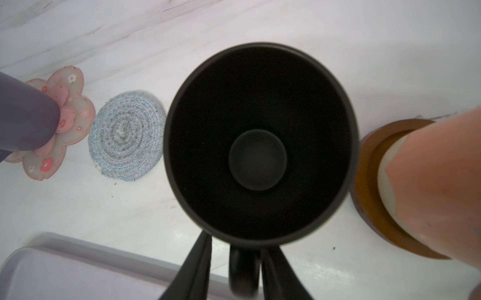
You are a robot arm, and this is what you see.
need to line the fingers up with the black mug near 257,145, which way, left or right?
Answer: Right
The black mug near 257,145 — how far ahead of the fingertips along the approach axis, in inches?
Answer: Approximately 3.3 inches
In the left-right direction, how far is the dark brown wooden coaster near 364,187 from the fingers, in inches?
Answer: Right 4.6 inches
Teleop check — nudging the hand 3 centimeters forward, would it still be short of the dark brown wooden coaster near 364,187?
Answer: Yes
